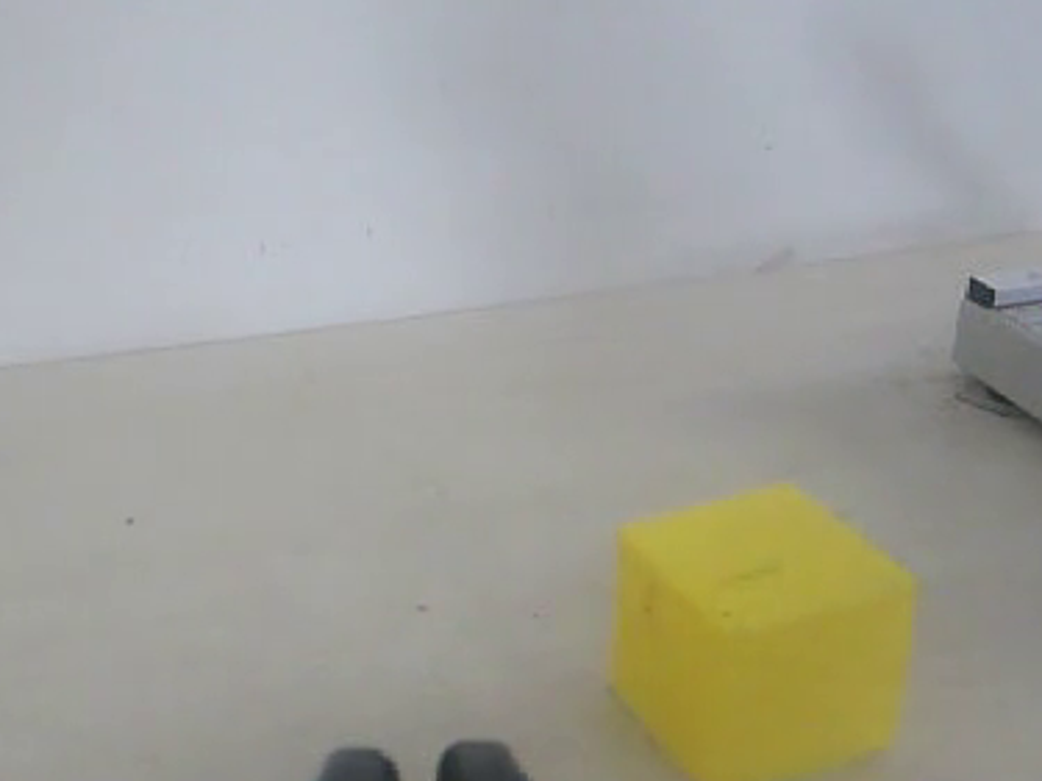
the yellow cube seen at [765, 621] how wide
4 inches

